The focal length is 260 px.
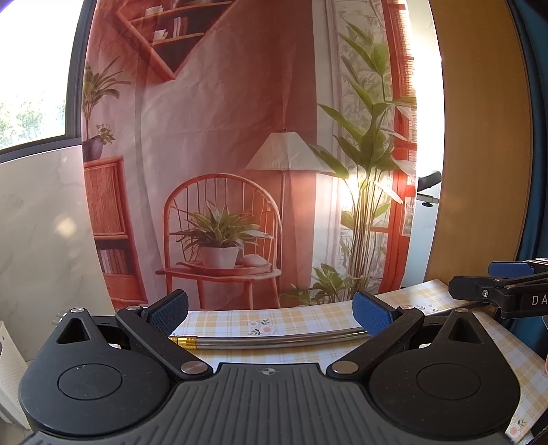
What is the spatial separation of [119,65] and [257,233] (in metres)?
0.802

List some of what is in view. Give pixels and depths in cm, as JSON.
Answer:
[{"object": "yellow checked cloth", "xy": [284, 323], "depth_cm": 58.2}, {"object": "curved metal rod", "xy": [274, 341], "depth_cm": 49.0}, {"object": "wooden panel", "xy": [480, 154], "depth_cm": 54.1}]

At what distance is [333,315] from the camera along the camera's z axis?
60.6cm

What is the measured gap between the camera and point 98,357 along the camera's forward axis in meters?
0.055

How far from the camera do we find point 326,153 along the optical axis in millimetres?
782

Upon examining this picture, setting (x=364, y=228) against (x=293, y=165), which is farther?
(x=364, y=228)

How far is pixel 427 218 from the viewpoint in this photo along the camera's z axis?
1084 millimetres

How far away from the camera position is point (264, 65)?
0.687m

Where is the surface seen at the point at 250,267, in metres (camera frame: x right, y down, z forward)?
(-0.068, 0.129, 0.906)

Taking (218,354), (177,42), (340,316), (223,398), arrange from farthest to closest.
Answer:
(177,42), (340,316), (218,354), (223,398)

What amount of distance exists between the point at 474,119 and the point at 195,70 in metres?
0.880

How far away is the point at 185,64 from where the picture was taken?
67.3cm

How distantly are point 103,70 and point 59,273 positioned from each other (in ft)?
2.995

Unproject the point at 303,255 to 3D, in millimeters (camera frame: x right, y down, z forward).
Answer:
(120, 83, 901)

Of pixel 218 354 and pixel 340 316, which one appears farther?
pixel 340 316

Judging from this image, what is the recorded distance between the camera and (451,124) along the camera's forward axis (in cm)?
58.6

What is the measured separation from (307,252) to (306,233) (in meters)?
0.074

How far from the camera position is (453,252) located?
0.678 m
